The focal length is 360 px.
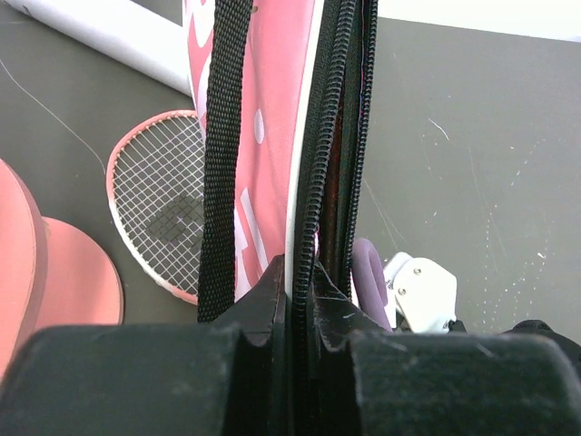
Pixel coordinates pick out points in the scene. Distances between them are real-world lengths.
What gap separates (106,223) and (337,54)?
335 millimetres

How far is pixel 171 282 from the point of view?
0.36 meters

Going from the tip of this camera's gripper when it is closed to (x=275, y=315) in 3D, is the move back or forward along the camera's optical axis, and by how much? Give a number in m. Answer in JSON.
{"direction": "back", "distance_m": 0.064}

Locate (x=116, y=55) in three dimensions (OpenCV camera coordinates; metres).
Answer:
(-0.209, -0.191, 0.412)

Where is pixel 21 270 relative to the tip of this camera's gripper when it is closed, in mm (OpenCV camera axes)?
(-132, 6, 19)

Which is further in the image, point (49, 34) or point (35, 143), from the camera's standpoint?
point (49, 34)

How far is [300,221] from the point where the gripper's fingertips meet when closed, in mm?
48

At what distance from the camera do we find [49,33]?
420 millimetres

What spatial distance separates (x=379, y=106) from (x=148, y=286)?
0.37 metres

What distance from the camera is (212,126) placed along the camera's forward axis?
0.419 feet

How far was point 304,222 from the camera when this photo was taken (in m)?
0.10

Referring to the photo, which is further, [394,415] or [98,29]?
[98,29]

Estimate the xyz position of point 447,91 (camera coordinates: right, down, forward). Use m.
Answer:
(0.229, -0.192, 0.531)

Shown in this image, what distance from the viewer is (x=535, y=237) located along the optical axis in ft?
1.57

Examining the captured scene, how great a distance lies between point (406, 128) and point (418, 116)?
3.1 centimetres

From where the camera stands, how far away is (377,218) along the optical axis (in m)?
0.43

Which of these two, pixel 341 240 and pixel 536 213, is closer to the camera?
pixel 341 240

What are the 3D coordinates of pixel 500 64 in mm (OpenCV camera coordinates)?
(339, -255, 578)

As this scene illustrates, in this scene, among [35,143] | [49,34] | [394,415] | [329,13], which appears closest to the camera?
[394,415]

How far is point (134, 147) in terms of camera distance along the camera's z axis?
0.40 metres

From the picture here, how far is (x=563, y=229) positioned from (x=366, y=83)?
519mm

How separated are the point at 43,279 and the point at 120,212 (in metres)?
0.20

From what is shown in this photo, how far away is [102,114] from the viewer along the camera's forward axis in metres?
0.40

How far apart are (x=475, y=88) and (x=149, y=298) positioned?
1.790 ft

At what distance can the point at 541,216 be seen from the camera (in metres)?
0.49

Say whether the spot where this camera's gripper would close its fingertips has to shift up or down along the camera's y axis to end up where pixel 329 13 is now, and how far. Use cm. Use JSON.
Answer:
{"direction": "up", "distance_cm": 8.0}

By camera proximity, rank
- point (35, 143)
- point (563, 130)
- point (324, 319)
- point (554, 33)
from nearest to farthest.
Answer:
point (324, 319)
point (35, 143)
point (563, 130)
point (554, 33)
